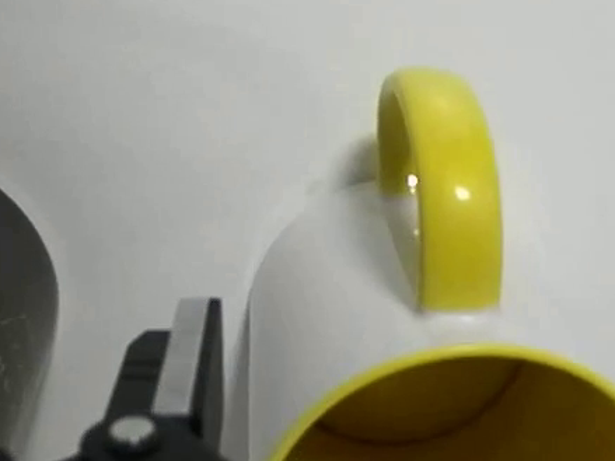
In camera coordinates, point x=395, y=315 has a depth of 18.5 cm.
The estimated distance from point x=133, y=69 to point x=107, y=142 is 2.1 cm.
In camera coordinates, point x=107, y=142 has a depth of 24.9 cm.
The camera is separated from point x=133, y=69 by 24.3 cm.
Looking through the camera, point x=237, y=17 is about 23.9 cm away.
